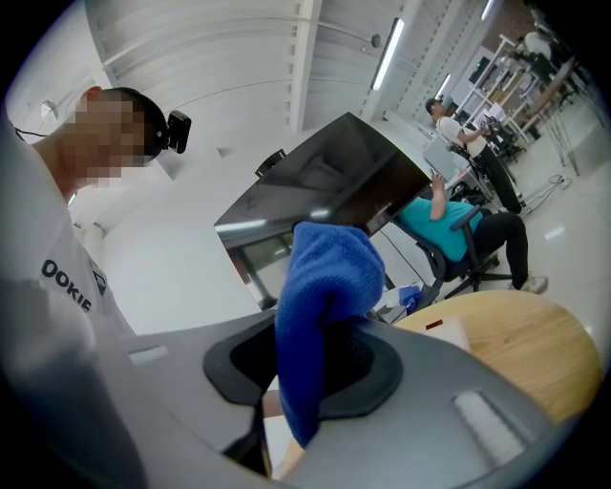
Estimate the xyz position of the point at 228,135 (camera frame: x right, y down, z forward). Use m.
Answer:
(-0.980, -1.313, 1.437)

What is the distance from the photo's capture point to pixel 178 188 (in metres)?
1.279

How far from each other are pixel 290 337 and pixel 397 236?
5.297 ft

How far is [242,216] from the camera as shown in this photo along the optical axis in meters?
0.851

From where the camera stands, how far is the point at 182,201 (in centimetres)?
124.0

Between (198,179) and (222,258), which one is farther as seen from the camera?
(198,179)

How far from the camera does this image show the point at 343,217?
0.715 metres

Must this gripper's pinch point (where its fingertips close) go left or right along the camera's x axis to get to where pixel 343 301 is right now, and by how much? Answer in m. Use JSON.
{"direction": "right", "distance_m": 0.027}

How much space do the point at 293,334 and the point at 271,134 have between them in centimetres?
235.3

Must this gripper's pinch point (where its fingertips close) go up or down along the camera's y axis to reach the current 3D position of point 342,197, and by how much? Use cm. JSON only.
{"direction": "up", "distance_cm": 27.6}

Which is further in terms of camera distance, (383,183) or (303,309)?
(383,183)

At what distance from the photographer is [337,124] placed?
766 mm

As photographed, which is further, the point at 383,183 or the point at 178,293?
the point at 178,293

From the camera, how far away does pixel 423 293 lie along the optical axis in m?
0.559

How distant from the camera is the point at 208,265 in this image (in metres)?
1.079

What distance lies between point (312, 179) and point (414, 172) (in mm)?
578

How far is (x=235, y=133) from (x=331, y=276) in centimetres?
216.6

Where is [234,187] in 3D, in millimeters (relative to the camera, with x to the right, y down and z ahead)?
(-767, -551, 1380)

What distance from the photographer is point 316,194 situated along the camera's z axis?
0.756 metres

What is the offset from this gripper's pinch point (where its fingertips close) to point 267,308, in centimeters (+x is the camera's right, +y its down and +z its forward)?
(-21.4, 33.6, 64.8)

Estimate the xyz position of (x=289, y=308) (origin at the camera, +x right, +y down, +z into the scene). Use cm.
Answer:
(-0.9, 3.8, 7.4)

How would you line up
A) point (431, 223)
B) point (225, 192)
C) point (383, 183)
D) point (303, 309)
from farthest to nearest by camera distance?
1. point (225, 192)
2. point (431, 223)
3. point (383, 183)
4. point (303, 309)

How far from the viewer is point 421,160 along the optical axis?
6.923 feet

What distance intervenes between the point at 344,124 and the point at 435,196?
2.538 ft

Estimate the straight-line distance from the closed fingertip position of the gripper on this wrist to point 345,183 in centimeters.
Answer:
74.4

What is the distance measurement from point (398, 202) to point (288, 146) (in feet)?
5.345

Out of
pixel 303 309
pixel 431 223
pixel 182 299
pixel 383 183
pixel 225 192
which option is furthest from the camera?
pixel 225 192
